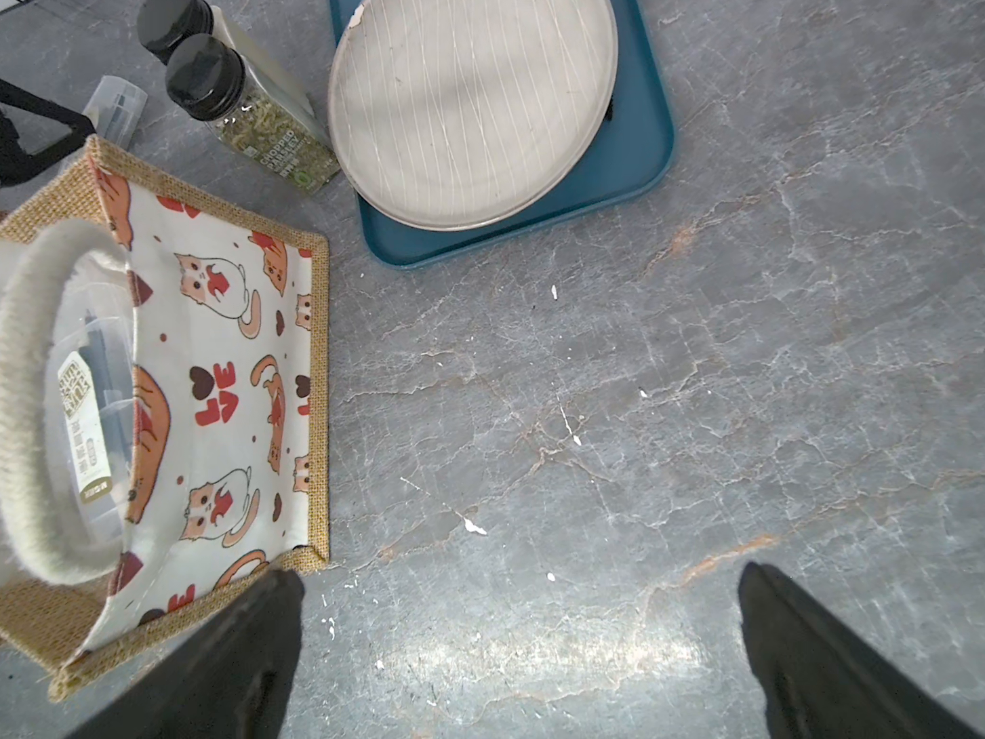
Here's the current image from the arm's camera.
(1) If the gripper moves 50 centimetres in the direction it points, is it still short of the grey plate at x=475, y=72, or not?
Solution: no
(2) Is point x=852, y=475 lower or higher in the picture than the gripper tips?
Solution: higher
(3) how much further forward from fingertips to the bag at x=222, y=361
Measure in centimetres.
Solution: about 14.0 centimetres
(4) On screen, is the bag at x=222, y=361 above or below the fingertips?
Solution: above
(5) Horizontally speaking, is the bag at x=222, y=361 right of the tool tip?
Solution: no
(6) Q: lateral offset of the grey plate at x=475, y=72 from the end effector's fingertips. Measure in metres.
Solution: left 0.035 metres
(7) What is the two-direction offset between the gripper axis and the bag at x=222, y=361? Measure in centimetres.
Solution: left 15.6 centimetres; down 3.1 centimetres
